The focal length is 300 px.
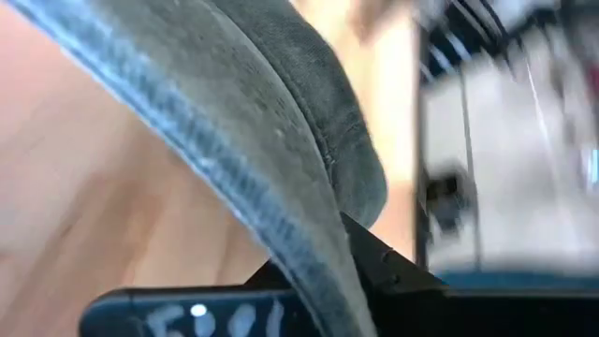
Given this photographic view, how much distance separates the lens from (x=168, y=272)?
0.560 feet

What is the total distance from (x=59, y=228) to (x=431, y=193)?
304 millimetres

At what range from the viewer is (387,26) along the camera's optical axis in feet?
1.343

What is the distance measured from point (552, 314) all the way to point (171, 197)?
18.3cm

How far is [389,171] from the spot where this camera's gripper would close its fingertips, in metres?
0.223

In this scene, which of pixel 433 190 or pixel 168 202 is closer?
pixel 168 202

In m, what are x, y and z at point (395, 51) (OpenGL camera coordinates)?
(0.124, 0.159, -0.401)

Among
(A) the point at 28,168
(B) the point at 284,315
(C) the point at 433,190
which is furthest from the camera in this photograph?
(C) the point at 433,190

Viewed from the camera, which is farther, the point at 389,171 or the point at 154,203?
the point at 389,171

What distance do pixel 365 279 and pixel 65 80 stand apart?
0.195 m

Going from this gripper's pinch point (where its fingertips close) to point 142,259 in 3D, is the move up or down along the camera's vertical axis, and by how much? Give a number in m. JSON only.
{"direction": "down", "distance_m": 0.029}

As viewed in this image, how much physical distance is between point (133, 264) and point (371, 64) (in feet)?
1.034

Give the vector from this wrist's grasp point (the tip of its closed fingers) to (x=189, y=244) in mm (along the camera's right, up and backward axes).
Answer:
(-78, -25, -72)

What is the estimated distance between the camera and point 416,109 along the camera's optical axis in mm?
387

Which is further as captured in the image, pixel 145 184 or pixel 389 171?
pixel 389 171

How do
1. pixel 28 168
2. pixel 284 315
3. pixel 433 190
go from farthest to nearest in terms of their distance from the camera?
pixel 433 190 > pixel 28 168 > pixel 284 315

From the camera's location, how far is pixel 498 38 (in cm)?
59.6

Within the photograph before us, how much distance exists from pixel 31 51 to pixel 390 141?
299 millimetres

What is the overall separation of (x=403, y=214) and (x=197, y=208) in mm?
207

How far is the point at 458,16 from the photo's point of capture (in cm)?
54.6

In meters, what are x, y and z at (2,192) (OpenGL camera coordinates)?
(-0.140, -0.010, -0.141)

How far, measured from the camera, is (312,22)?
1.030 ft

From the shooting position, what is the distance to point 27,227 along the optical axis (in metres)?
0.142

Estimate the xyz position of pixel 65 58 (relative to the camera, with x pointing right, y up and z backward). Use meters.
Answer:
(-0.136, 0.065, -0.172)

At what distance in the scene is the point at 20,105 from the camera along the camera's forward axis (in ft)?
0.506

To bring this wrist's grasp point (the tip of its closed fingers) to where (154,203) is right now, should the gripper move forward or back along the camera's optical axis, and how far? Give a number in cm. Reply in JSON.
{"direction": "forward", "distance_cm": 6.8}

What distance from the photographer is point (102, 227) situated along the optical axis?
0.159 meters
